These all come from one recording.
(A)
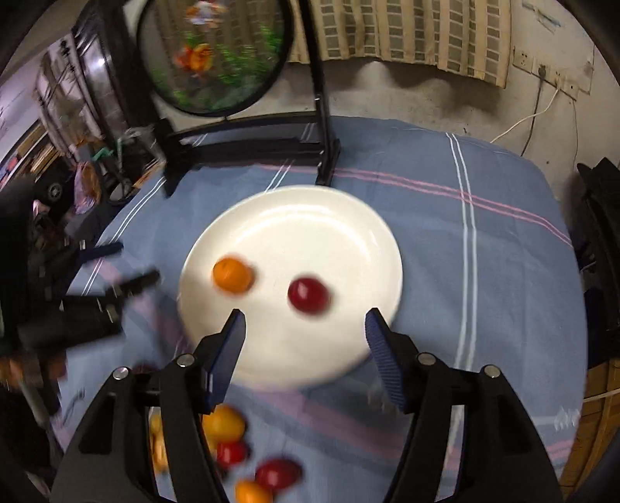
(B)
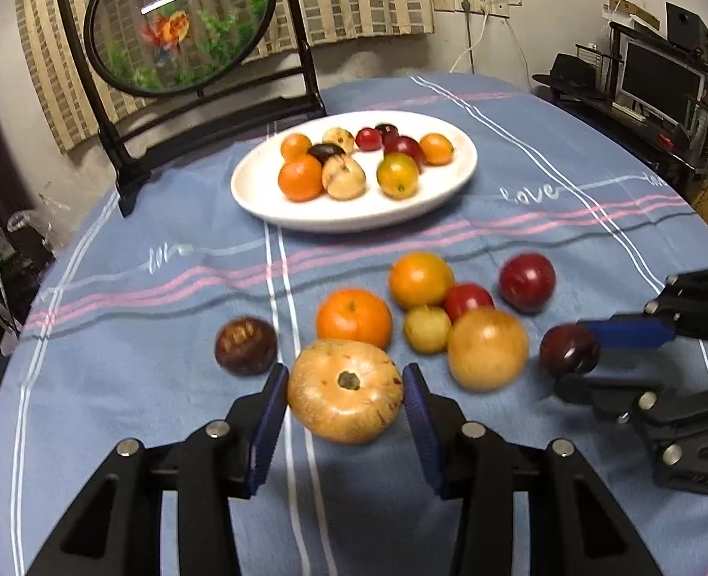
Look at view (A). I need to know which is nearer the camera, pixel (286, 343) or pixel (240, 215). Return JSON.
{"answer": "pixel (286, 343)"}
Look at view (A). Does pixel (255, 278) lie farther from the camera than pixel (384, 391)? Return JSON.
{"answer": true}
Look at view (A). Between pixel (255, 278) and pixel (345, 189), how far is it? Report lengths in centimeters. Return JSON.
{"answer_cm": 18.2}
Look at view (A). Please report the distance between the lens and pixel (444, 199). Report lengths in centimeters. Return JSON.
{"answer_cm": 29.1}
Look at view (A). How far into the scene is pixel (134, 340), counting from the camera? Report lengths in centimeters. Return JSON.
{"answer_cm": 25.5}
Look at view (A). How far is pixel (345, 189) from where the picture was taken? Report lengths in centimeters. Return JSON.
{"answer_cm": 34.2}
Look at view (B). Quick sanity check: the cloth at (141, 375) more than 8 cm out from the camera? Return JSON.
{"answer": true}
